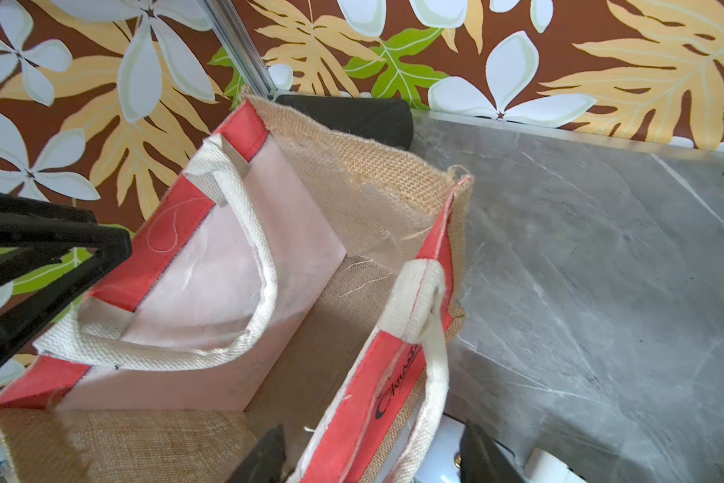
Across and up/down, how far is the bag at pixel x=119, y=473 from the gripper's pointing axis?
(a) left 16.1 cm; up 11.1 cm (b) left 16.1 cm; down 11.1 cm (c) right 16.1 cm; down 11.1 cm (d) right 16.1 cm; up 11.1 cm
(b) left 16.1 cm; down 11.1 cm
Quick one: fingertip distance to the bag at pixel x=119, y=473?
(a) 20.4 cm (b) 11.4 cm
(a) 20.4 cm
